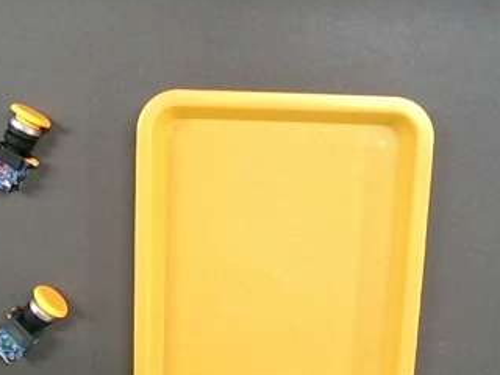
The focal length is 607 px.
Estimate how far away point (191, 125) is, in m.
0.568
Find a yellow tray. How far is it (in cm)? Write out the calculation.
Position in the image: (283, 270)
Edges: (135, 265), (424, 276)
Span in pixels = √((424 − 135)² + (276 − 265)²) = 289 px
Actual span ≈ 26.7 cm
Distance from the camera = focal length × actual span ÷ span in pixels = 607 × 26.7 ÷ 289 = 56.1 cm
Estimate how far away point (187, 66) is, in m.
0.563
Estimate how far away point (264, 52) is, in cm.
55.7
